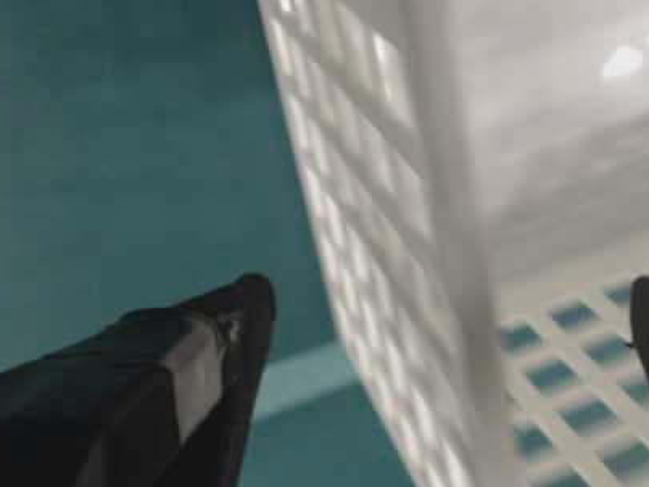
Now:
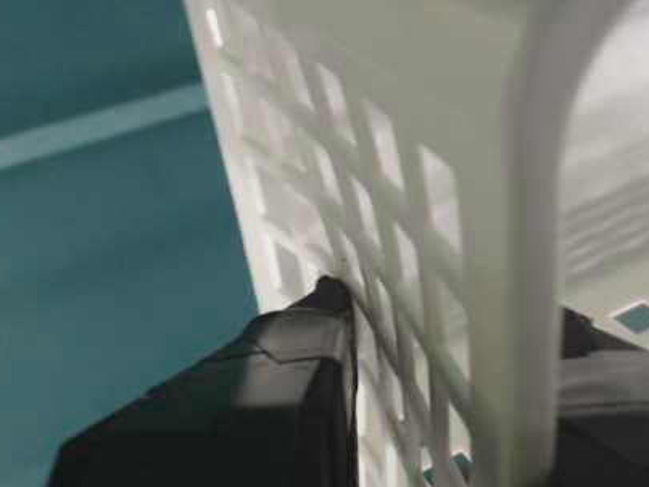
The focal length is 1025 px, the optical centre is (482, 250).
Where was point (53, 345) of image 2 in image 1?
out of view
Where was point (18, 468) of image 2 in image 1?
out of view
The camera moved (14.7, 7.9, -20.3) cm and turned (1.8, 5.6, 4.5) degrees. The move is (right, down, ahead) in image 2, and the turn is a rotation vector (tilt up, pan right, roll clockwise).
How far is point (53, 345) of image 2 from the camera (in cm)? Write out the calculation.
Same point in image 1: out of view, so can't triangulate
Depth by eye ≈ 46.9 cm
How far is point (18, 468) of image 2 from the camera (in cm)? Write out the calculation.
Same point in image 1: out of view, so can't triangulate
Depth by eye ≈ 47.4 cm
